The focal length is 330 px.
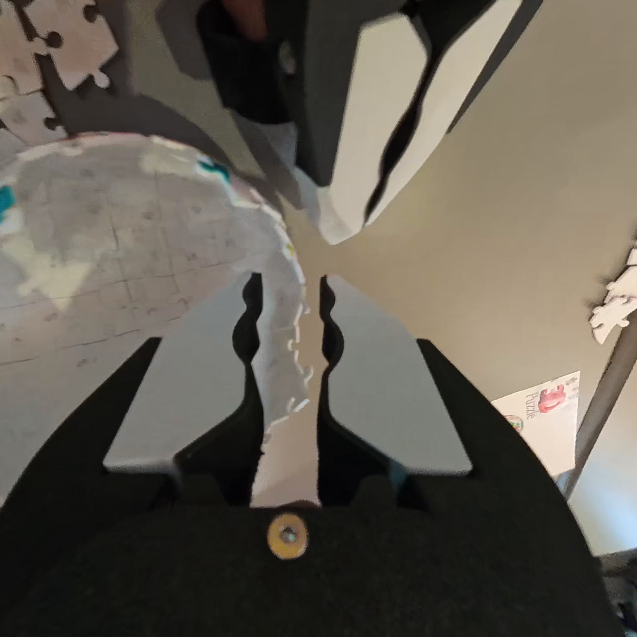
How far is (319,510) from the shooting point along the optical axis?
0.177 ft

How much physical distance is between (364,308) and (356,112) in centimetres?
5.4

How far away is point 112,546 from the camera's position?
0.05 m

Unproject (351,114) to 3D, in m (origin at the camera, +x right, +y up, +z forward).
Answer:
(0.008, 0.051, 0.082)

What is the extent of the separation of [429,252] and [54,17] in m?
0.21

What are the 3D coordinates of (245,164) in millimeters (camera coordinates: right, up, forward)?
(-37, 78, 161)

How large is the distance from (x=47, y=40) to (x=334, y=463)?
18.8 centimetres

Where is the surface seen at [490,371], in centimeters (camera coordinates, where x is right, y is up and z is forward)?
(13.2, -4.1, 27.3)

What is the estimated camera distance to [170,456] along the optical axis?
0.204 feet

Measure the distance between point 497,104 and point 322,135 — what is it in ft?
0.45

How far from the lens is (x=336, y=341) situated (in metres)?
0.10

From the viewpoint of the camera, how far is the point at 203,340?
89 mm

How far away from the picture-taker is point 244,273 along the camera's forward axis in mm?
120

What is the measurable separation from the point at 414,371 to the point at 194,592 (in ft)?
0.20

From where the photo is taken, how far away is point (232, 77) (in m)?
0.08

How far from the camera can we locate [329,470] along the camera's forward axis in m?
0.08

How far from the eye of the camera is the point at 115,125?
14.1 centimetres

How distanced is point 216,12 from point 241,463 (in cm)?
11.4
